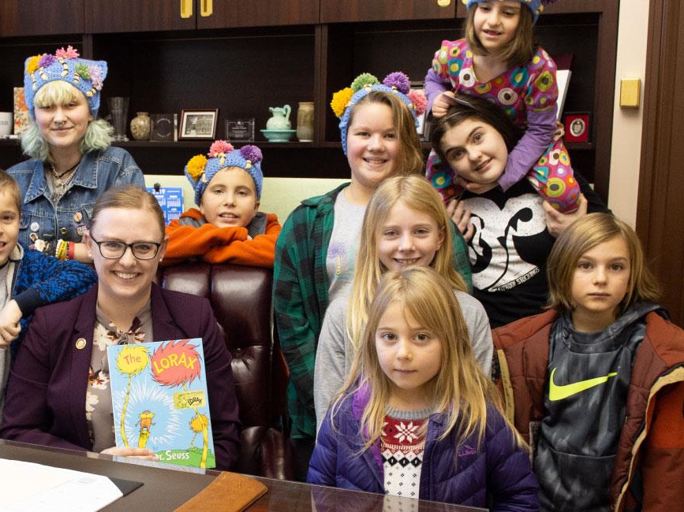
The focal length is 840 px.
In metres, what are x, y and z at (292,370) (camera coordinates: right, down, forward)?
(-0.12, 0.29, 2.11)

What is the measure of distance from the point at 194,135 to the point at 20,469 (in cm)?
260

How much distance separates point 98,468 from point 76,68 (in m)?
1.59

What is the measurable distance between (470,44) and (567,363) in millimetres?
813

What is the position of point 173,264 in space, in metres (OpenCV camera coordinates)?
(-0.45, 0.02, 2.24)

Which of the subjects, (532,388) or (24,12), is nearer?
(532,388)

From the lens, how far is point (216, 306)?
2151 mm

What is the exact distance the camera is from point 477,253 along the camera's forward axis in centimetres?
220

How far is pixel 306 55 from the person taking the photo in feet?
12.1

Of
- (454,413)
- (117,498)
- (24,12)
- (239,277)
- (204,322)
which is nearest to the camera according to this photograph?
(117,498)

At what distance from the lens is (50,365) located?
1738 millimetres

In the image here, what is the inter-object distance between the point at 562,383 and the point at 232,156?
4.92 ft

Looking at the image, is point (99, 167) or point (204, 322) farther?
point (99, 167)

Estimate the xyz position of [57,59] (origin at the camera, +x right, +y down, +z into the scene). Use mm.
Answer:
(-868, -602, 2522)

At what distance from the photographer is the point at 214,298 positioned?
216 cm

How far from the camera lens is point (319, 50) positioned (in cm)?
336

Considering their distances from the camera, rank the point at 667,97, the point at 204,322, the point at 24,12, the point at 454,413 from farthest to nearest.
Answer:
the point at 24,12
the point at 667,97
the point at 204,322
the point at 454,413

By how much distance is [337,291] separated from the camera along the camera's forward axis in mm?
2113

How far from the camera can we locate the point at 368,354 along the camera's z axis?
5.38 feet

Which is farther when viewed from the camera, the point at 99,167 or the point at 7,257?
the point at 99,167

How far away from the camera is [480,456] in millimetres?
1553

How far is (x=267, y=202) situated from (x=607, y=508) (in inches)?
91.2

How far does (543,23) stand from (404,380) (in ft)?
6.99
